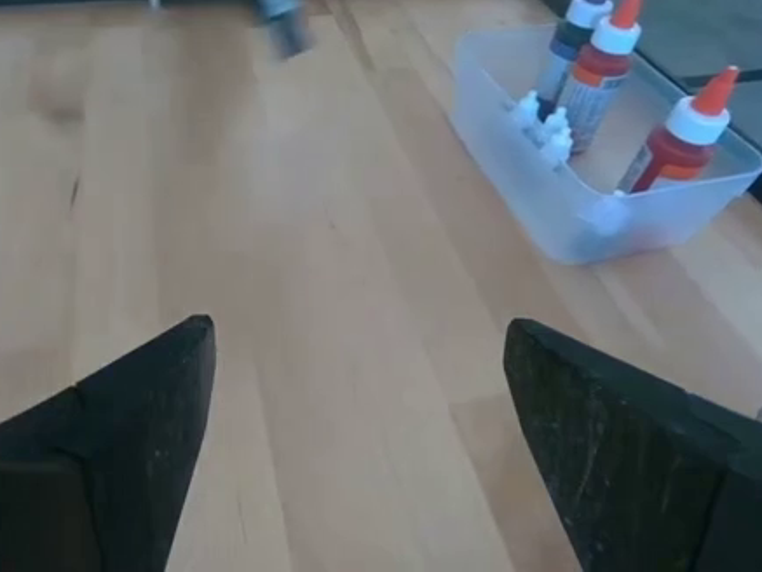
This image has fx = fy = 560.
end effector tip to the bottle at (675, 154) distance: 0.309 metres
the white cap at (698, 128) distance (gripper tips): 0.309 metres
